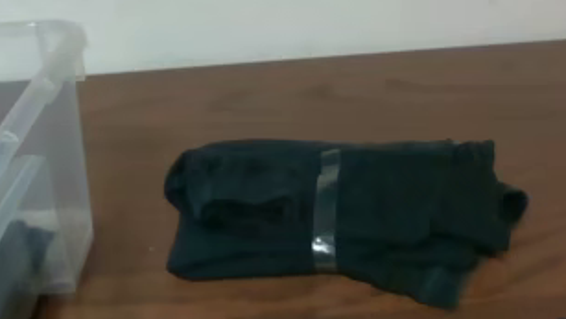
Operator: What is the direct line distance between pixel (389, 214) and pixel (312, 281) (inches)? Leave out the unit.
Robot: 2.3
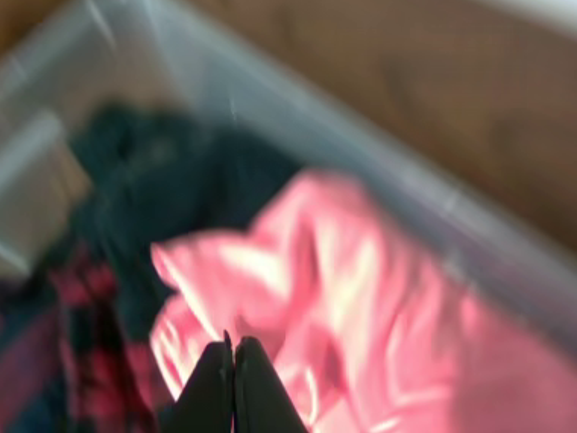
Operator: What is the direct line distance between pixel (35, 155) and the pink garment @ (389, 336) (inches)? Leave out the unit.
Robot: 9.5
